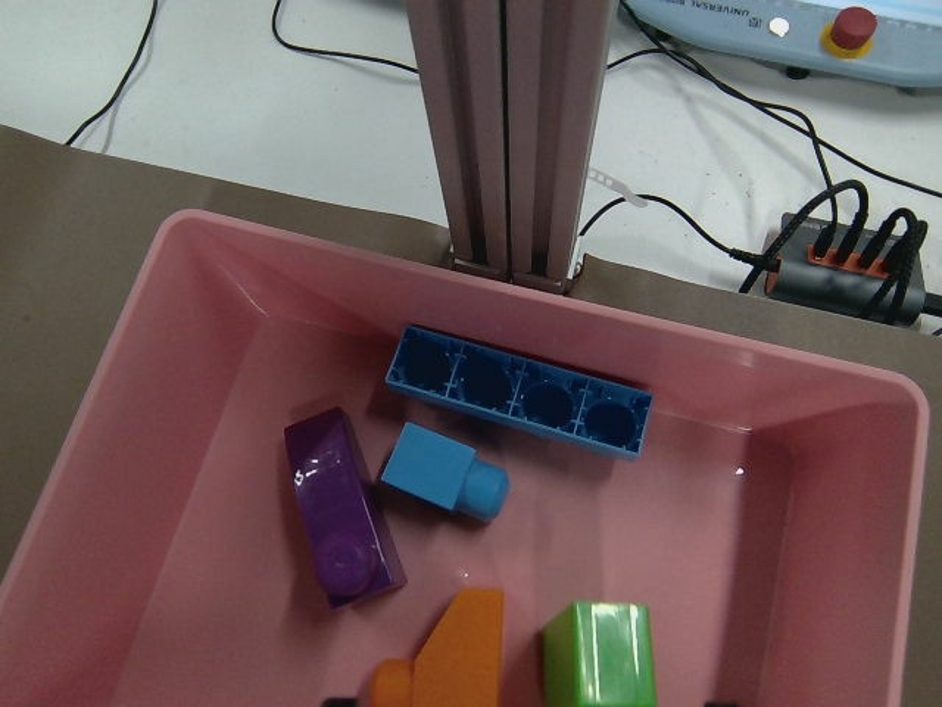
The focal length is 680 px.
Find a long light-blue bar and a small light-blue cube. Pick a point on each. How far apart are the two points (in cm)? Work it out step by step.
Long light-blue bar: pixel (520, 413), depth ≈ 33.5 cm
Small light-blue cube: pixel (442, 472), depth ≈ 32.5 cm
Gap across the image ≈ 4.7 cm
Depth gap = 33.5 − 32.5 = 1.0 cm
Straight-line distance = √(gap across the image² + depth gap²) = √(4.7² + 1.0²) = 4.8 cm
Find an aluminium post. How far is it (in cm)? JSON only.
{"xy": [508, 133], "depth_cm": 25.2}
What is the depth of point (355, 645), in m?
0.335
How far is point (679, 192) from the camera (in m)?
0.520
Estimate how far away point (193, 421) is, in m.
0.349
